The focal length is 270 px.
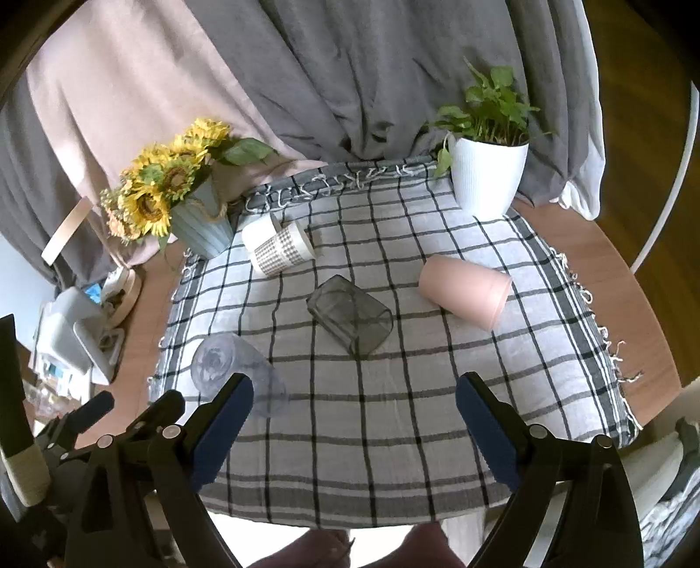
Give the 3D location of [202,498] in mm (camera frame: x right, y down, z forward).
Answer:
(-202, 265, 244)

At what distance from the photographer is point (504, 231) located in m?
0.407

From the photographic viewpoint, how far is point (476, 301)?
11.08 inches

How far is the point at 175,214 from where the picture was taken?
15.31 inches

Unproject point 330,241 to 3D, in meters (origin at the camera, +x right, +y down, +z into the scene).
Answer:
(-0.042, -0.103, 0.468)

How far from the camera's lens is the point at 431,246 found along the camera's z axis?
1.370 ft

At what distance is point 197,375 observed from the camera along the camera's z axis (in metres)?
0.218

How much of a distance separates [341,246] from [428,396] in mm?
284

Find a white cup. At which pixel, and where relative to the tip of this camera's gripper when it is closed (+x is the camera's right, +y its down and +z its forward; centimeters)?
[258,232], offset (-16.6, -15.5, 31.0)

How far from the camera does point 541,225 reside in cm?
40.9

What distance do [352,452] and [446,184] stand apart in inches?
20.42

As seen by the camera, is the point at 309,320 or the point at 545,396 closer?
the point at 545,396

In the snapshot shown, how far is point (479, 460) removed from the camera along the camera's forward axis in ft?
0.752

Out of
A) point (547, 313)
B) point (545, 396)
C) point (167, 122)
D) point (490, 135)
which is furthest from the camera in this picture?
point (167, 122)

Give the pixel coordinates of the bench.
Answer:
(613, 271)

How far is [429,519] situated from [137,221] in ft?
1.876

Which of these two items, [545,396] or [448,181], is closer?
[545,396]

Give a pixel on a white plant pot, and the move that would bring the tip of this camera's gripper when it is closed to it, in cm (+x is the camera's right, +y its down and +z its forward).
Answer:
(486,175), offset (20.8, -23.3, 22.6)

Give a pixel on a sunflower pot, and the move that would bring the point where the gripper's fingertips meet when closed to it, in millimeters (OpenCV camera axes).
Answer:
[201,225], offset (-293, -179, 316)

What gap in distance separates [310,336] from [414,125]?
0.431 metres

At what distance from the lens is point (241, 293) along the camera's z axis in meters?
0.438
